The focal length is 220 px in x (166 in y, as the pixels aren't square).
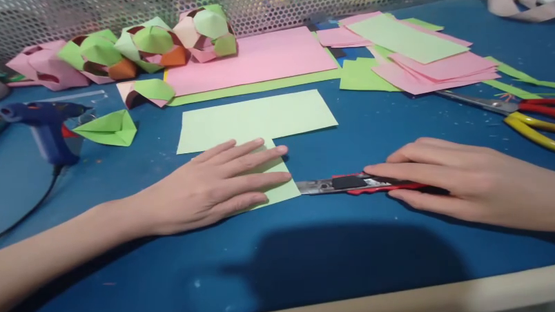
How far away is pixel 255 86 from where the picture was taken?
0.354 meters

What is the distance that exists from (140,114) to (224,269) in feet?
1.064

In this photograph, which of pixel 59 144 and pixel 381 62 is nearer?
pixel 59 144

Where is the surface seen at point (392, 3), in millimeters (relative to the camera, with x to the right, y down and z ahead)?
(245, -430, 441)

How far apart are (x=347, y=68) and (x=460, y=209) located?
306 millimetres

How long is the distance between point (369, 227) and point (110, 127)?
37.2 centimetres

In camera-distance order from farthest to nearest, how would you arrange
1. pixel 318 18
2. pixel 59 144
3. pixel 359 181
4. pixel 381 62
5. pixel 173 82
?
1. pixel 318 18
2. pixel 173 82
3. pixel 381 62
4. pixel 59 144
5. pixel 359 181

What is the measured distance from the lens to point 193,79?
38.7 cm

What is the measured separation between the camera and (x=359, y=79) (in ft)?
1.069

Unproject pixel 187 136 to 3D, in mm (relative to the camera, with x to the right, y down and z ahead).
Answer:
(-123, -37, 303)

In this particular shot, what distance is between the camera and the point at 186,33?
0.362 meters

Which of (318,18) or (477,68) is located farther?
(318,18)

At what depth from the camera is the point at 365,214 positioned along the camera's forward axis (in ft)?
0.674

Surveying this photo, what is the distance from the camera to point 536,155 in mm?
220

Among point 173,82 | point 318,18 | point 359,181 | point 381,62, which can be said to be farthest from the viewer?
point 318,18

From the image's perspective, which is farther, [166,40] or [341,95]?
[166,40]

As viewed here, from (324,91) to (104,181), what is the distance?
13.29 inches

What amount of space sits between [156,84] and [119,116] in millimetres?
83

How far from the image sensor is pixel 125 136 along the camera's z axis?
0.322 metres

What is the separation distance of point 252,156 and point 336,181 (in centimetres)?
9.1

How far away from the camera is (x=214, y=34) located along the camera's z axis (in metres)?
0.359

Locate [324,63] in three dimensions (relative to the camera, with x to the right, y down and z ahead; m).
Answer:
(0.081, -0.208, 0.361)

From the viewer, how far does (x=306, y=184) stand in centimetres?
23.2
